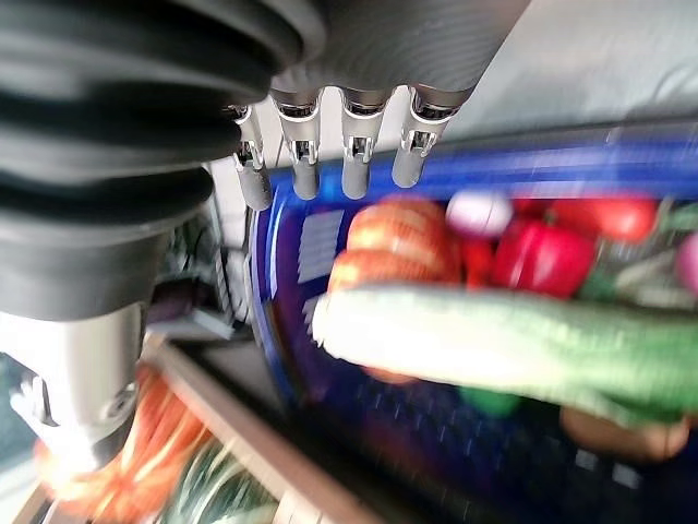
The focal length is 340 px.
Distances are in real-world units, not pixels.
### Q: distance between the point at 477,42 and the point at 641,452?
39.1 cm

### Work out how far the point at 139,439 is from the point at 148,368.
10.2 cm

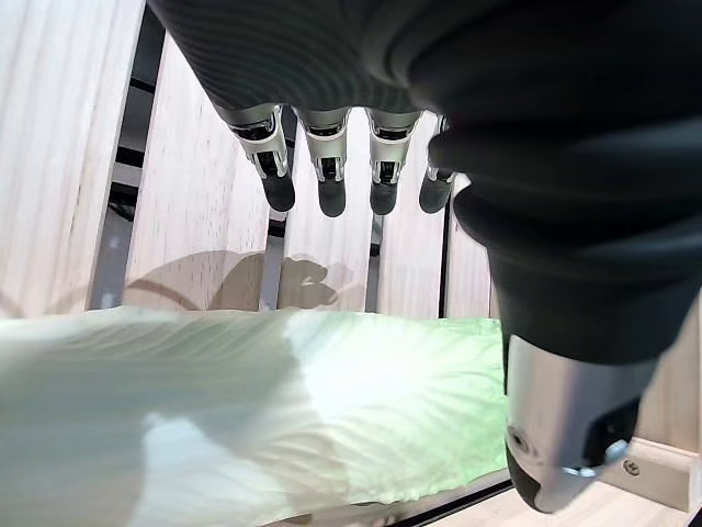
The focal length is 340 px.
### Q: distance between the point at 500,272 and the point at 286,175?
11.1 cm

### Work out how far the point at 252,210 is from the point at 94,504.
13.4 cm

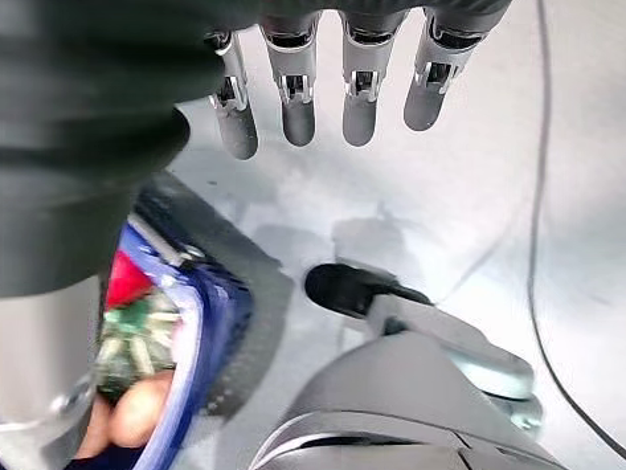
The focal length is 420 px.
### Q: distance between the point at 158,246 and the point at 313,175?
37.9 cm

### Work out how far the point at 523,146 is from the point at 294,117.
55.8 cm

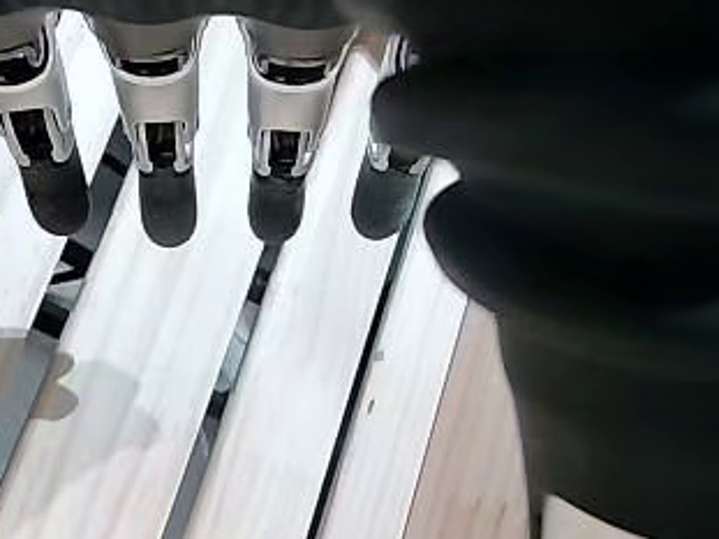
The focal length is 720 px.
### Q: distance between the point at 31,297 and the point at 112,40?
8.7 cm

### Work out how far the point at 290,410 is from the point at 283,459.
1.8 cm

